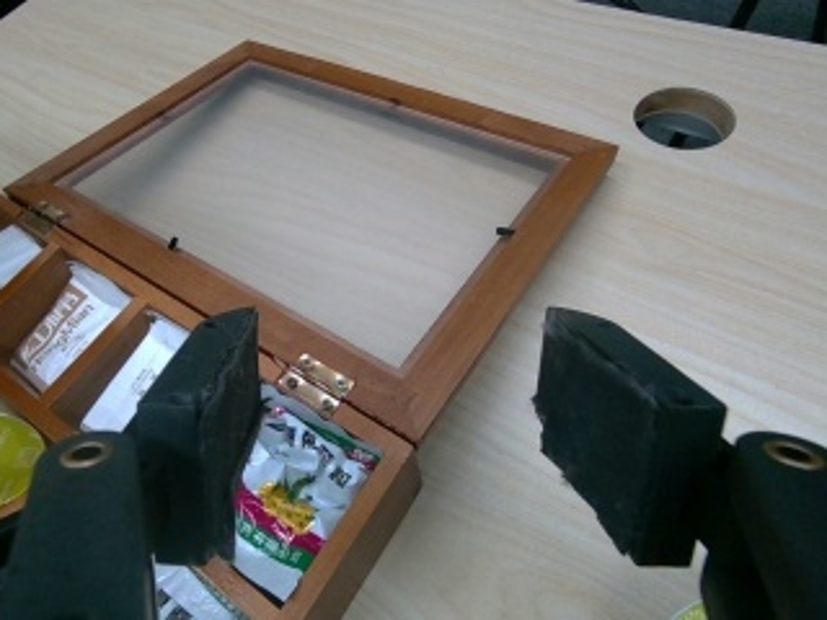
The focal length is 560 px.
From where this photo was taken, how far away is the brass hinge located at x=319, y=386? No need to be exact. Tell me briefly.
8in.
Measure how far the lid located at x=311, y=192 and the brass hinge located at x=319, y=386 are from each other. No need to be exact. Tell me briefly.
Looks like 6in.
